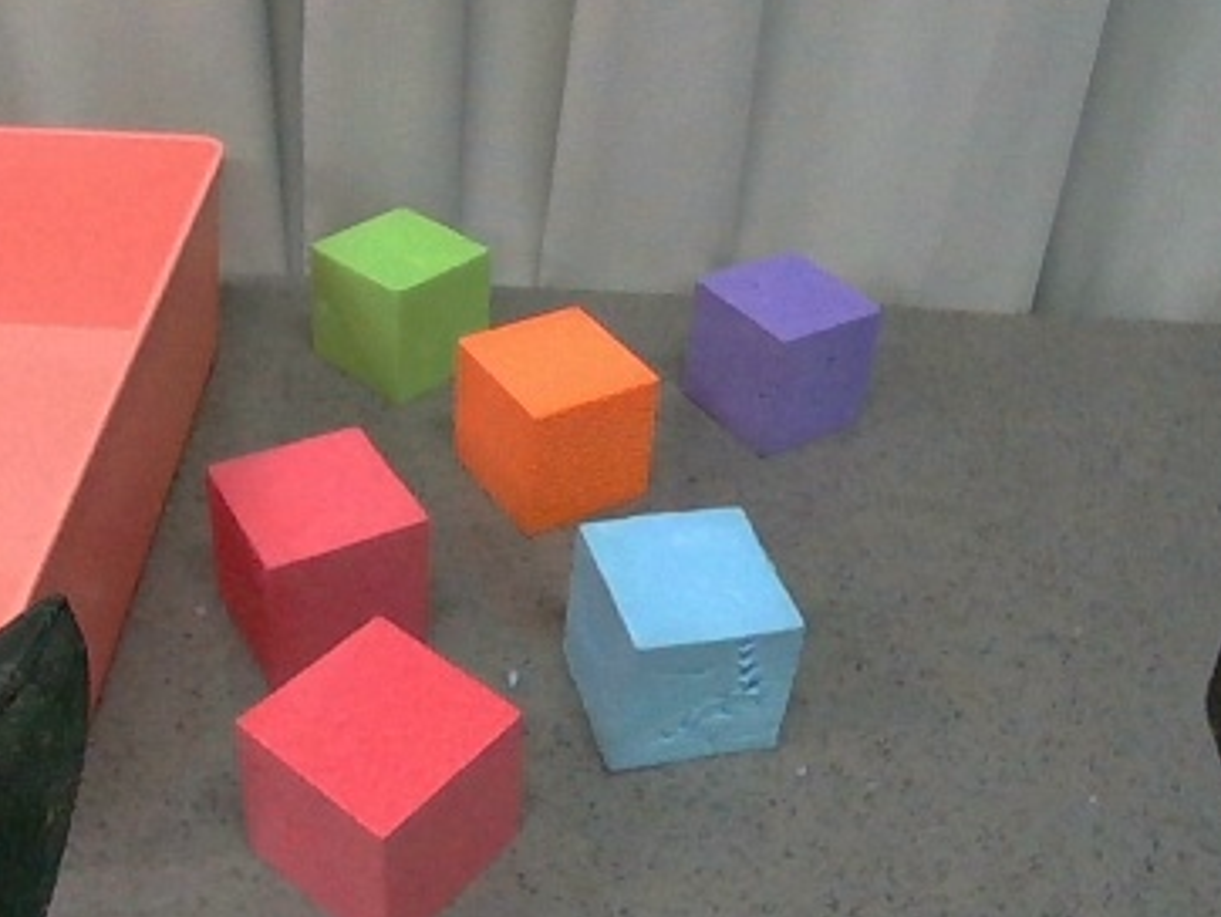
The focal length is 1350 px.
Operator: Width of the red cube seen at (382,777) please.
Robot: My estimate is 85 mm.
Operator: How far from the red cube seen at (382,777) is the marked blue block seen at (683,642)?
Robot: That's roughly 106 mm.
